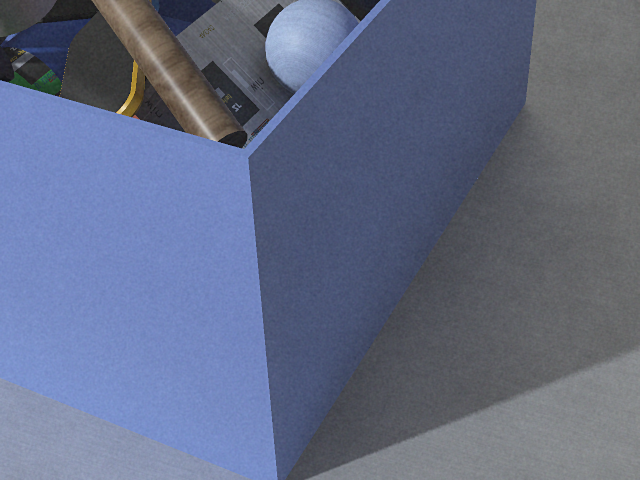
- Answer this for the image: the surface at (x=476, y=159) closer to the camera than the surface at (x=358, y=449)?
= No
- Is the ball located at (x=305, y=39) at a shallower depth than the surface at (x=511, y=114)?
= Yes
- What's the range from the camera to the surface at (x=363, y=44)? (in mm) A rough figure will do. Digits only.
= 527
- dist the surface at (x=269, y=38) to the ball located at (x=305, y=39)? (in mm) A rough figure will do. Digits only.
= 27
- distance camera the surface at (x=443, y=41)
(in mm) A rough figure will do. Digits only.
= 635
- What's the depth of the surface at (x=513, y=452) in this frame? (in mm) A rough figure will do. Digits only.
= 608
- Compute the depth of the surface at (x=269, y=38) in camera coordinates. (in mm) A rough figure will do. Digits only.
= 624
